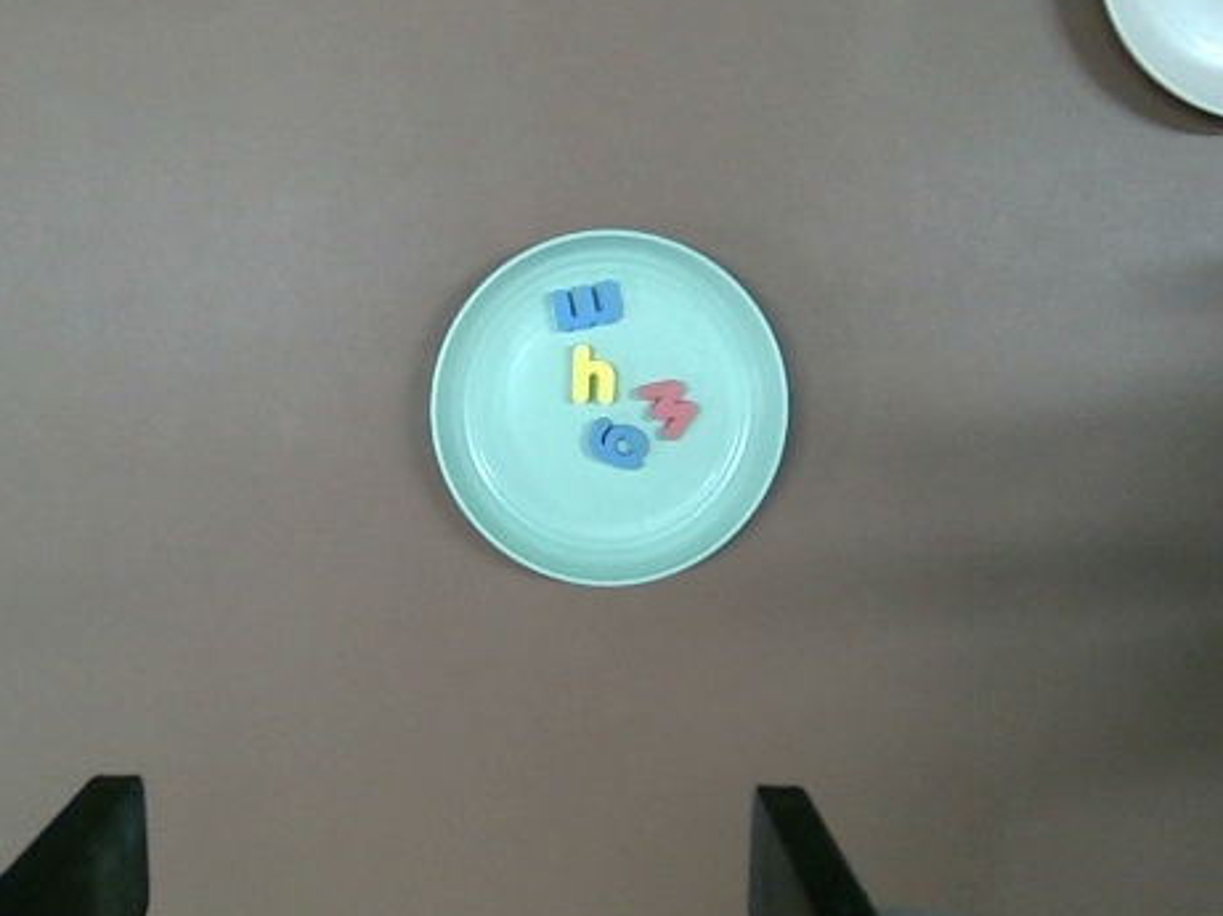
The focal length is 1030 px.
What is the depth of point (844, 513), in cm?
60.3
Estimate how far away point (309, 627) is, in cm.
62.4
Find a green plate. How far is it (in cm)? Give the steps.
Pixel: (545, 481)
Edge pixels: (431, 408), (789, 408)
Size in pixels = 789 - 431 = 358 px
Actual size: about 20.0 cm
Depth = focal length * actual size / size in pixels = 1030 * 20.0 / 358 = 57.5 cm
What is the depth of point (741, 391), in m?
0.589
